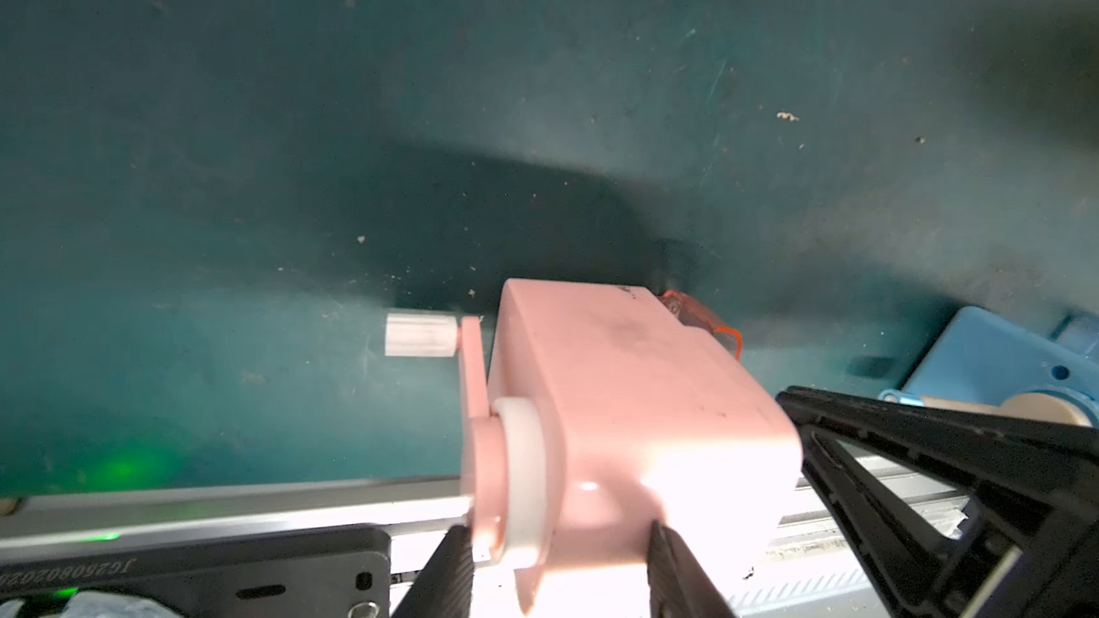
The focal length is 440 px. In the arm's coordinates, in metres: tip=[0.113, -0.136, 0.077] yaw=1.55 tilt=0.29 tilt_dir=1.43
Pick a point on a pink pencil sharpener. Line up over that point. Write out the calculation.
Pink pencil sharpener: pixel (640, 419)
Going straight down, the gripper lands at: (563, 556)
Error right in the picture: about 0.018 m
Error up in the picture: about 0.028 m
Picture right, in the arm's axes = (cos(yaw), sin(yaw)) = (cos(1.55), sin(1.55)) = (0.021, 1.000)
Picture up, in the arm's axes = (-sin(yaw), cos(yaw)) = (-1.000, 0.021)
Move = error right * picture right + error up * picture up = 0.018 * (0.021, 1.000) + 0.028 * (-1.000, 0.021) = (-0.028, 0.019) m
New position = tip + move = (0.113, -0.136) + (-0.028, 0.019) = (0.085, -0.117) m
Distance to move = sqrt((-0.028)^2 + 0.019^2) = 0.034 m
Lined up already (within 0.02 m)? 0.034 >= 0.02, so no
